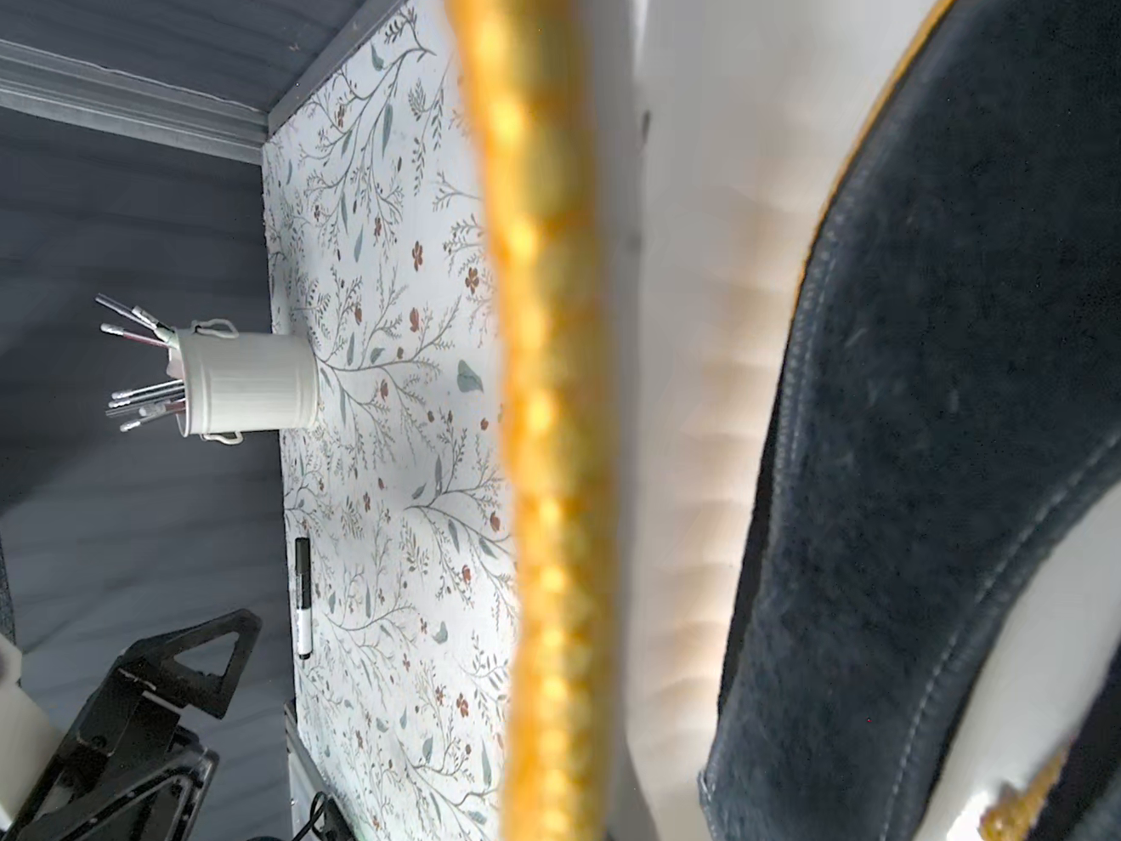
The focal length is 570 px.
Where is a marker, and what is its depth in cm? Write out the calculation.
Position in the image: (301, 541)
Edges: (303, 536), (303, 658)
Size in pixels = 658 - 536 = 122 px
True size ~ 14.0 cm
Distance = focal length * true size / size in pixels = 570 * 14.0 / 122 = 65.4 cm
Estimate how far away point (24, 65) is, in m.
0.565
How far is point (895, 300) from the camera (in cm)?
13.9
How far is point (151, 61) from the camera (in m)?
0.567
